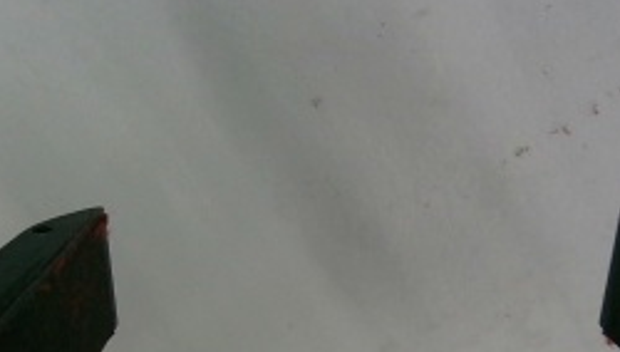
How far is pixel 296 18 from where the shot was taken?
0.160m

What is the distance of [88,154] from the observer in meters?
0.182

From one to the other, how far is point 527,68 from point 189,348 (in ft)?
0.496

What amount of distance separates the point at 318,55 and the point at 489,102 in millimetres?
52

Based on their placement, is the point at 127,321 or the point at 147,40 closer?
the point at 147,40

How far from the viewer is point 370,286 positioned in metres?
0.183

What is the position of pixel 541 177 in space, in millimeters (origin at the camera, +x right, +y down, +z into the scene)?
(71, 1, 165)

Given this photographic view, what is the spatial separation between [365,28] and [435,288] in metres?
0.088

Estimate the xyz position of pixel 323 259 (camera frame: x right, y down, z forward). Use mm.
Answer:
(5, 28, 183)

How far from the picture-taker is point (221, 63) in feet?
0.548

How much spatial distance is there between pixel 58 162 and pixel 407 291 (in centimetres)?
12.8

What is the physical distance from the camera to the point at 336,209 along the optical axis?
0.177 metres

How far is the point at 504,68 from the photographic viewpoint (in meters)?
0.157

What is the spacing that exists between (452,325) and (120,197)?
0.403 feet

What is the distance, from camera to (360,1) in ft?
0.513

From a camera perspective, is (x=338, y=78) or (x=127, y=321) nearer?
(x=338, y=78)

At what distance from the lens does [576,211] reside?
0.166 m

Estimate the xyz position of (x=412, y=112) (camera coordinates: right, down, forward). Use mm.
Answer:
(31, -19, 164)

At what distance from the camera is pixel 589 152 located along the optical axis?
6.33 inches

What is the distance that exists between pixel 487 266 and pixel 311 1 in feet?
0.329
